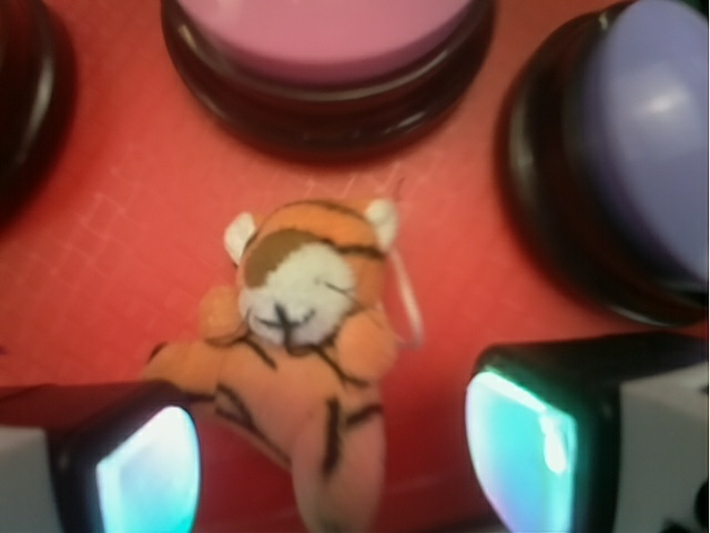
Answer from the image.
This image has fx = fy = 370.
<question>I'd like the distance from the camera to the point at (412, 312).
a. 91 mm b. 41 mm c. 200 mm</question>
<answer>a</answer>
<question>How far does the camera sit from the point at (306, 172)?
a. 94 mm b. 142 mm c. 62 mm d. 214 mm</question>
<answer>a</answer>
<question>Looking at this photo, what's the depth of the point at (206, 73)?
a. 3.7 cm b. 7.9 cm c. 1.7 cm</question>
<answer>b</answer>
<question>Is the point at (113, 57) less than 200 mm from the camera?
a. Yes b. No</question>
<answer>a</answer>
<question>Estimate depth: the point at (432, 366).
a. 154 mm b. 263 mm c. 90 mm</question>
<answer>c</answer>
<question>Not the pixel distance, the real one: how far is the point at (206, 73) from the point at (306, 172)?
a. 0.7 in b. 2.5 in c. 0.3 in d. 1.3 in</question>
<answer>d</answer>
